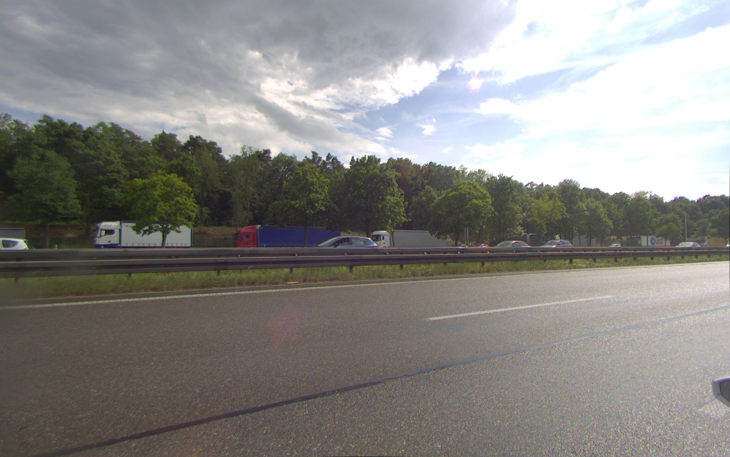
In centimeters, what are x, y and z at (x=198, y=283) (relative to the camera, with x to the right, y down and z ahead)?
(-412, 122, 910)

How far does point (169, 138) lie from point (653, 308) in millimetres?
85341

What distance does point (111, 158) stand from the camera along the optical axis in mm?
51912

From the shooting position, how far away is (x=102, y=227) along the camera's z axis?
41.5m

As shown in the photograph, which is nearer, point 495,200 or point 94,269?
point 94,269

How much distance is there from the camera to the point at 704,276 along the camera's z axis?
12.9 metres

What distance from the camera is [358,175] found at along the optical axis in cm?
4211

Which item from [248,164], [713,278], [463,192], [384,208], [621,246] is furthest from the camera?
[248,164]

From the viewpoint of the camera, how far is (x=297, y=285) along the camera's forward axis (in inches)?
370

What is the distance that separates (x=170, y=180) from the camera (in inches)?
1377

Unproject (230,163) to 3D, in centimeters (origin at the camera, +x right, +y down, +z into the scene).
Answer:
(-2356, -1123, 6424)

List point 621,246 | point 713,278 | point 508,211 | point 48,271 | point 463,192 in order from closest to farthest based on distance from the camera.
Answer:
point 48,271 → point 713,278 → point 621,246 → point 463,192 → point 508,211

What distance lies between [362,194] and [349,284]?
35.6 meters

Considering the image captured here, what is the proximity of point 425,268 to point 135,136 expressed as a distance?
81193mm

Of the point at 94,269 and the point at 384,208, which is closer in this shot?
the point at 94,269

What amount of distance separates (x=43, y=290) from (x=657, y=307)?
1240cm

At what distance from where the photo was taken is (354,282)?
11012 mm

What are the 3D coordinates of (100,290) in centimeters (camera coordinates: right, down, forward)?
(-573, 121, 804)

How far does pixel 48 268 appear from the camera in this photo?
25.7 ft

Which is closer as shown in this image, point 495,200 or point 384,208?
point 384,208

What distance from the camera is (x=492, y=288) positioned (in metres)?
9.45

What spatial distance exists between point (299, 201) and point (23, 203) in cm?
3065

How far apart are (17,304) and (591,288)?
12.7 metres
